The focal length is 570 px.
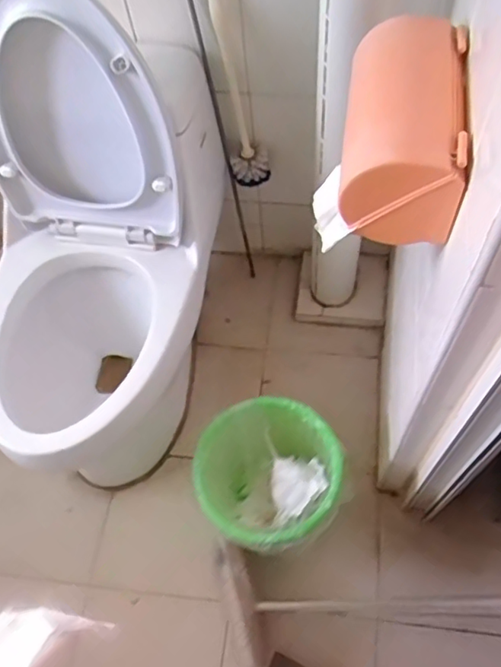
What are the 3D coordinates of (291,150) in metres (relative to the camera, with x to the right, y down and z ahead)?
(0.092, -0.401, 1.289)

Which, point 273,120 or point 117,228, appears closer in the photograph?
point 117,228

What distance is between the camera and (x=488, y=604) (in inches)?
42.26

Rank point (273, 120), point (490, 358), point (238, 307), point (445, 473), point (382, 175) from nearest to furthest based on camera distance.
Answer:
1. point (382, 175)
2. point (490, 358)
3. point (445, 473)
4. point (273, 120)
5. point (238, 307)

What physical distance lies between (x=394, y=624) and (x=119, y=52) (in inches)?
44.03

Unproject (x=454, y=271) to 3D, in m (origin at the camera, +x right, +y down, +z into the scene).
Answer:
(0.251, -0.076, 0.695)

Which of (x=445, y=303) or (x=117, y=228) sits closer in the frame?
(x=445, y=303)

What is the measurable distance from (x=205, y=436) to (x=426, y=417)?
0.425 meters

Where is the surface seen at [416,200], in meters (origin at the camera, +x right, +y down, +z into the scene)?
(0.187, -0.149, 0.645)

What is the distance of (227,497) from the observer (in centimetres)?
112.7

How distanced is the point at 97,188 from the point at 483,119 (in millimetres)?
712

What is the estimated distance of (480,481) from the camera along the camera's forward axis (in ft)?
3.670

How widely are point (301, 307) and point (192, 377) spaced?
331 millimetres

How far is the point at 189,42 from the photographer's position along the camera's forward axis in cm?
108.2

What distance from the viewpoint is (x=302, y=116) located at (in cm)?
119.1

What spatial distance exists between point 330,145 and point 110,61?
15.02 inches

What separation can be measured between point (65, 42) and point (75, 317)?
507 mm

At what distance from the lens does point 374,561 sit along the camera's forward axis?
3.674 ft

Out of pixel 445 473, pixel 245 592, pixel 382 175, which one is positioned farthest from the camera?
pixel 245 592

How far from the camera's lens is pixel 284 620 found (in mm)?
1071

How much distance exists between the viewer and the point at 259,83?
3.923 ft

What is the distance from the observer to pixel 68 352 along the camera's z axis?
120.5 centimetres

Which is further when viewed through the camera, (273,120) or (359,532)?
(273,120)
